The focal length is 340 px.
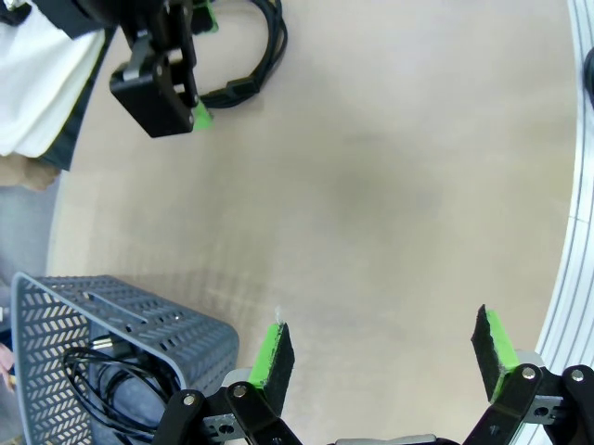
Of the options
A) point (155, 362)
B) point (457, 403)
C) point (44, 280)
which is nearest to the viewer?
point (44, 280)

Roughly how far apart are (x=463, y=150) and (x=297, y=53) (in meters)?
0.20

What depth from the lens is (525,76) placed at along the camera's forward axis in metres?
0.27

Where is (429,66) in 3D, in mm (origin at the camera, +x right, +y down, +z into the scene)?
(133, -164, 297)

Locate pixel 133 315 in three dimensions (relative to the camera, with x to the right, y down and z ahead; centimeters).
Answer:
(-14.7, 7.8, 26.9)

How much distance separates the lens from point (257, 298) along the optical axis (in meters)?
0.33

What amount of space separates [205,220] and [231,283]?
0.231 ft

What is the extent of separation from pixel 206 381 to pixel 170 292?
13.1 centimetres

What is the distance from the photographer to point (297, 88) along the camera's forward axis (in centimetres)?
32.4

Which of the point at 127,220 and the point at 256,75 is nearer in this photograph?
the point at 256,75

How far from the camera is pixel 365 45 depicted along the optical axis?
31.0cm

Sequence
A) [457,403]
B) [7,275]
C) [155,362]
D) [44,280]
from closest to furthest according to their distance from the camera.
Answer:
[44,280]
[457,403]
[155,362]
[7,275]

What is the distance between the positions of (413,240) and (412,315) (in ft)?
0.23

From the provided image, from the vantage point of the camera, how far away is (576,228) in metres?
0.26

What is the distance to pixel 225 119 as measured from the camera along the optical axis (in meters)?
0.34

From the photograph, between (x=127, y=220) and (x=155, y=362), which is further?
(x=127, y=220)

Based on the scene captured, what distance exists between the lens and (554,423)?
0.246 feet

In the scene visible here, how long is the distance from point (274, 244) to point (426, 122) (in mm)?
189

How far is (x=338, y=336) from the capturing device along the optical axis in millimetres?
309

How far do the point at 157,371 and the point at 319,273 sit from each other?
203 millimetres

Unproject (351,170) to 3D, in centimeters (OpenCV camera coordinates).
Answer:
(5.0, -5.4, 31.1)

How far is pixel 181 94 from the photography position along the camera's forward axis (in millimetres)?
190

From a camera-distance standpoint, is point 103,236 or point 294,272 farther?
point 103,236
